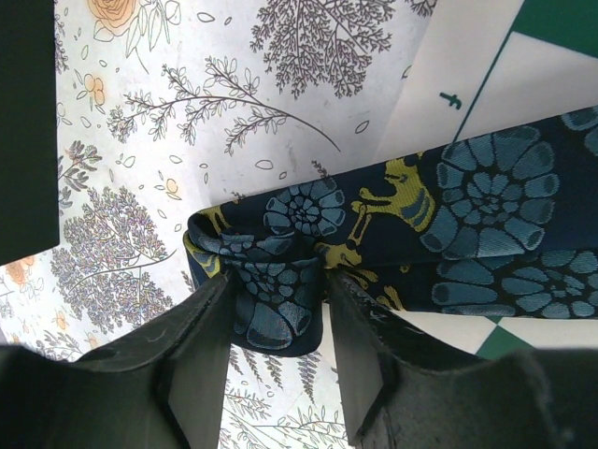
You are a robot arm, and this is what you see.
What's the z-distance of point [249, 123] from the camera? I need it in inches. Answer in JSON.

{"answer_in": 6.1}

What distance separates point [449, 195] from the camera? I need it in inches. Answer in JSON.

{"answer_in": 4.4}

Estimate how far point [427, 112] lies from point [449, 195] in the physical scene. I need it in inches. Answer in JSON.

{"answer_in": 1.0}

Distance of point [427, 112] from camera < 2 inches? Answer in JSON.

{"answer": false}

Let me know the depth of point [73, 307]. I need it in inches. Answer in JSON.

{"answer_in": 11.8}

Looking at this photo, what's the depth of point [524, 138]? I need it in inches. Answer in JSON.

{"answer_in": 3.9}

